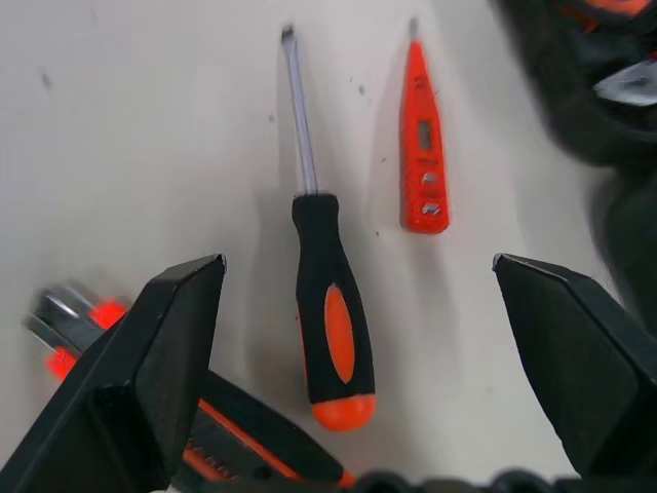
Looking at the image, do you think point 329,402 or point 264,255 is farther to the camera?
point 264,255

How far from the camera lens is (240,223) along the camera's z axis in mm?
160

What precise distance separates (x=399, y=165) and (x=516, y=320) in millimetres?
101

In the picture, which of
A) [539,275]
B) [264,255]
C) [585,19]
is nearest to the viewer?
[539,275]

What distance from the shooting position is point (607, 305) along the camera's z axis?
69 mm

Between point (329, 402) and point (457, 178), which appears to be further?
point (457, 178)

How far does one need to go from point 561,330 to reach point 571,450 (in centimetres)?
2.1

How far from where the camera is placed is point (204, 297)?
8.8 cm

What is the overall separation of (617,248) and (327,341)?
13.1 cm

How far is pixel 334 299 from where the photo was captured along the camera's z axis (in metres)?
0.14

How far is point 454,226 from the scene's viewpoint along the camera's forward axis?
0.17 m

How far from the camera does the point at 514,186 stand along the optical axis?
0.600ft

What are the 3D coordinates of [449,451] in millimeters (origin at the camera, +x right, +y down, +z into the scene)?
(44, 73, 145)

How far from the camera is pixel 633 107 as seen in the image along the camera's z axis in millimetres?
185

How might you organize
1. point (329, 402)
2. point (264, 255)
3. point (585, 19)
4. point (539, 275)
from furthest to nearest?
point (585, 19), point (264, 255), point (329, 402), point (539, 275)

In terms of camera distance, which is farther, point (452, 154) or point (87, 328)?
point (452, 154)

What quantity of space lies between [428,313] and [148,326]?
0.12 metres

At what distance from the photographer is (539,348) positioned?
8.3 centimetres

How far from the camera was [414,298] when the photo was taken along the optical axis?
0.16 m

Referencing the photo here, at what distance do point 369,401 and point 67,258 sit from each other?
117mm

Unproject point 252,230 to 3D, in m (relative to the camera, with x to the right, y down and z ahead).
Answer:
(-0.029, -0.007, 0.160)

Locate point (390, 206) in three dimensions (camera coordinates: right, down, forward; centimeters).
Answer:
(2.7, -1.7, 17.3)

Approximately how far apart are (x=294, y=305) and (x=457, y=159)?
0.323 feet
